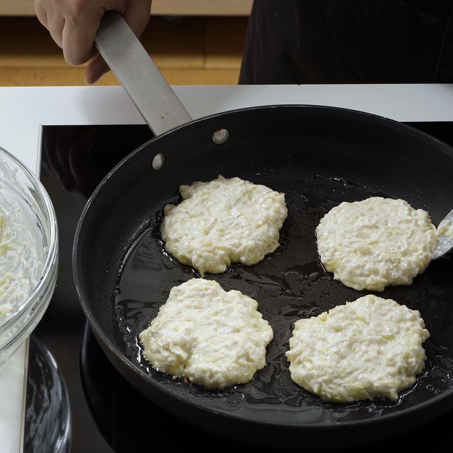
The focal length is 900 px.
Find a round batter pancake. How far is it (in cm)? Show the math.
Pixel: (358, 350)
Edge pixels: (290, 363), (427, 337)
Size in pixels = √((427 - 290)² + (363 - 337)²) = 139 px
Real size ≈ 9.0 cm
Depth = focal length × real size / size in pixels = 900 × 9.0 / 139 = 58.3 cm
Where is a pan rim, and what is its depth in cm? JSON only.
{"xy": [276, 423], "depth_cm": 50.4}
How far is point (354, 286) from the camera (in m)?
0.63
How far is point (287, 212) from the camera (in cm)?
67.4
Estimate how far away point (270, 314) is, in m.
0.61
